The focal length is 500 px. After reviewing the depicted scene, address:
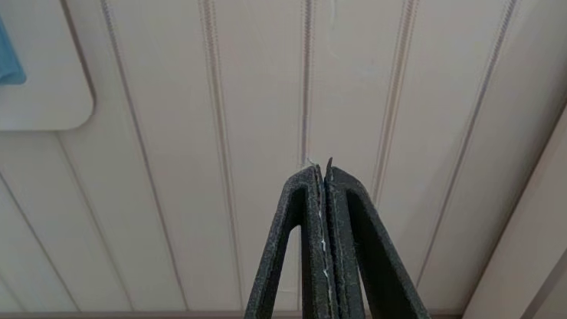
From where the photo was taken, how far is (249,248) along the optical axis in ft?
3.081

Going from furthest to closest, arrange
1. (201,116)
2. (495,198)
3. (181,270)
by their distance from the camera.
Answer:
(181,270) → (495,198) → (201,116)

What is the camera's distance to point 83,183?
0.819 meters

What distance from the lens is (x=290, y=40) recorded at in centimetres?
65.7

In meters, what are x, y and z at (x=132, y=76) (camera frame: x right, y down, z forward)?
(-0.204, -0.111, 0.688)

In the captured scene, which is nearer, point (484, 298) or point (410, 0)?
point (410, 0)

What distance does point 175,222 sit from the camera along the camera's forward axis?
88.8 cm

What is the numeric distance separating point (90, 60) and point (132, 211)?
0.961ft

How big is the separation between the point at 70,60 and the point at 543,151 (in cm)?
68.5

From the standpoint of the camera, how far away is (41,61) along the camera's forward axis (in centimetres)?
65.2

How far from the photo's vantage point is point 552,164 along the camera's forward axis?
0.730 meters

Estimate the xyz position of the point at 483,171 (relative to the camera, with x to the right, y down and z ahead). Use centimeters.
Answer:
(32.1, 2.0, 80.8)

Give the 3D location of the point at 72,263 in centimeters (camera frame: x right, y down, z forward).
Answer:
(-41.3, 20.3, 96.2)

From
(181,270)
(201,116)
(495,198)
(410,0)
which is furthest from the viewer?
(181,270)

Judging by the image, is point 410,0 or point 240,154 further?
point 240,154

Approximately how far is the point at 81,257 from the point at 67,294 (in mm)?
143

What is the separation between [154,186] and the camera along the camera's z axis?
828 millimetres

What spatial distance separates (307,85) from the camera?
702 millimetres

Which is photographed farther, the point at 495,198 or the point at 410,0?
the point at 495,198

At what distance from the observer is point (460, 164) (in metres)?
0.798

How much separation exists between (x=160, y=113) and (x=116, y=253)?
353 mm

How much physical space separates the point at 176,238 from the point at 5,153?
31.5cm

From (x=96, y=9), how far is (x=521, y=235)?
0.706 m
